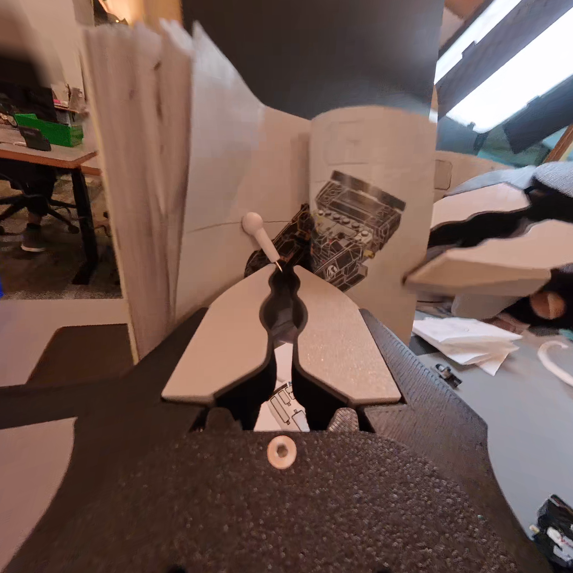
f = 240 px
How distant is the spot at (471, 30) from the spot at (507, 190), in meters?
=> Around 0.316 m.
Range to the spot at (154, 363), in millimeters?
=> About 72 mm from the camera.
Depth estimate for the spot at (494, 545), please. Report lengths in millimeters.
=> It's about 38 mm away.
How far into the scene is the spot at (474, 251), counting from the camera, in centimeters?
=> Roughly 11.5 cm.
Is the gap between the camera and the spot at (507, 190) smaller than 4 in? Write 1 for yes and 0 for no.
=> 0
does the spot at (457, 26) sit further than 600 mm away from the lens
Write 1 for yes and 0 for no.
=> 0
